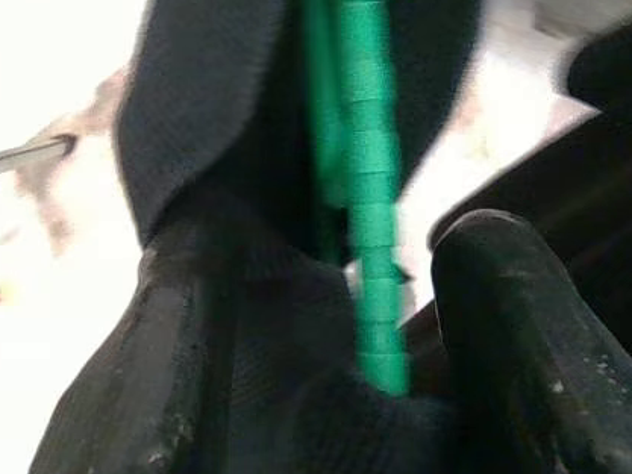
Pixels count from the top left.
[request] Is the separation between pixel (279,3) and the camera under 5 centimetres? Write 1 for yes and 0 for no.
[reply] 0
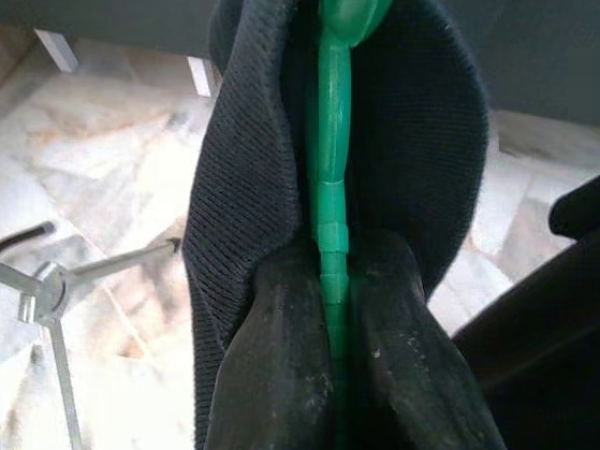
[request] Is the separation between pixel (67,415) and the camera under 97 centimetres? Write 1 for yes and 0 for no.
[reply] 1
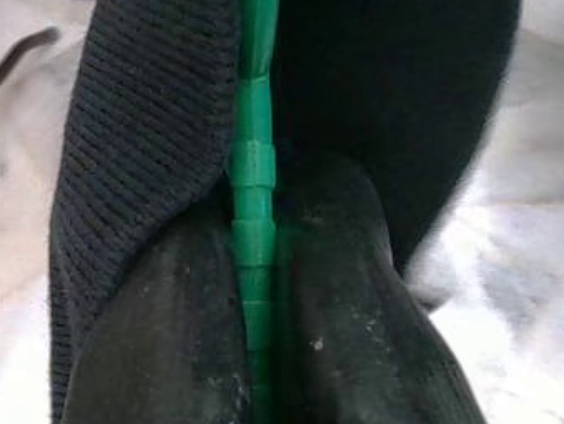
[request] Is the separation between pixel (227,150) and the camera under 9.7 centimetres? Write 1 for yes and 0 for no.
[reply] 1
